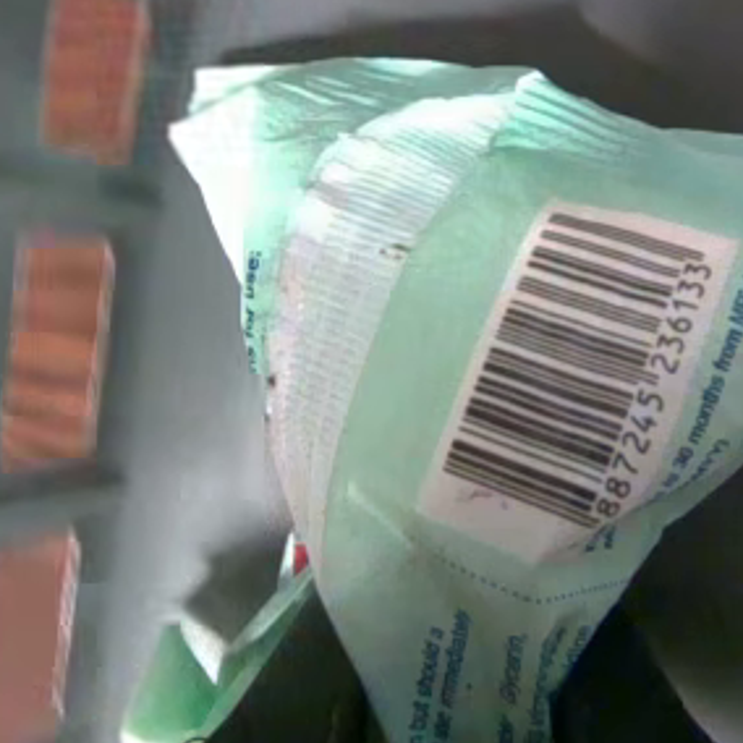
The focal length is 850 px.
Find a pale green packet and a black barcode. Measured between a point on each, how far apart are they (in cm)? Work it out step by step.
Pale green packet: pixel (584, 286), depth ≈ 7.0 cm
Black barcode: pixel (574, 362), depth ≈ 6.9 cm
Gap across the image ≈ 0.6 cm
Depth gap = 7.0 − 6.9 = 0.1 cm
Straight-line distance = √(gap across the image² + depth gap²) = √(0.6² + 0.1²) = 0.6 cm
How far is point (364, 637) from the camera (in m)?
0.070
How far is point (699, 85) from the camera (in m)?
0.089
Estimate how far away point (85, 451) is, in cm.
10.2
